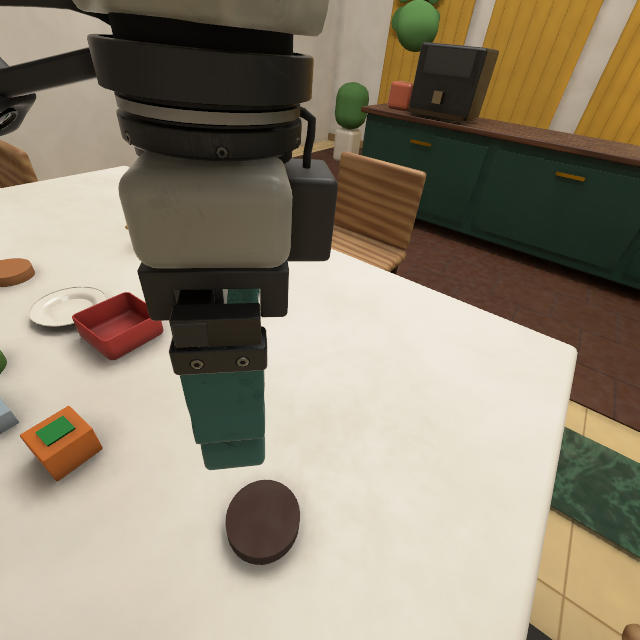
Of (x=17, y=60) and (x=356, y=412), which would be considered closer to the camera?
(x=356, y=412)

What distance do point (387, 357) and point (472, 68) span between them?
97.37 inches

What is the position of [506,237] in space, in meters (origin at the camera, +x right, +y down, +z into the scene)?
(1.369, -0.606, 2.588)

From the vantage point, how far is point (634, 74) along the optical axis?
3.257m

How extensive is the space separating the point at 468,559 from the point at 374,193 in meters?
1.406

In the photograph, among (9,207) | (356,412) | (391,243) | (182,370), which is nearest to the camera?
(182,370)

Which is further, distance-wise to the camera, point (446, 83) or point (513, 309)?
point (446, 83)

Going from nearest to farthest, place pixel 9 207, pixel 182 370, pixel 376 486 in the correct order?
pixel 182 370 → pixel 376 486 → pixel 9 207

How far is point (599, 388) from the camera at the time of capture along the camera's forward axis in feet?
5.477

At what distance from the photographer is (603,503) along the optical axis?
1.219 metres

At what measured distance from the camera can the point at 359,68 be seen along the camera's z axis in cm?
471.2

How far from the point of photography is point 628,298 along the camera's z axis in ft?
7.745

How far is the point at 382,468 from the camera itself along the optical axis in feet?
1.505

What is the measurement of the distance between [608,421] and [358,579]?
5.564 feet

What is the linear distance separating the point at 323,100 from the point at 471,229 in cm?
350.0

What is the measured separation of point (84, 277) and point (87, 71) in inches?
29.43

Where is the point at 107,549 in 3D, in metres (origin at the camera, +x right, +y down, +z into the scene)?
(-0.219, 0.237, 0.363)

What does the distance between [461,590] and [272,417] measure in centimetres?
29.2

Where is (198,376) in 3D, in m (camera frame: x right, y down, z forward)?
(-0.043, 0.020, 0.123)

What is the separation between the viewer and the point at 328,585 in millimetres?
355

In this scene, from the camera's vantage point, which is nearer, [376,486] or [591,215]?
[376,486]

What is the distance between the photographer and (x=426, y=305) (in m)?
0.762

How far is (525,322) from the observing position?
2043 mm
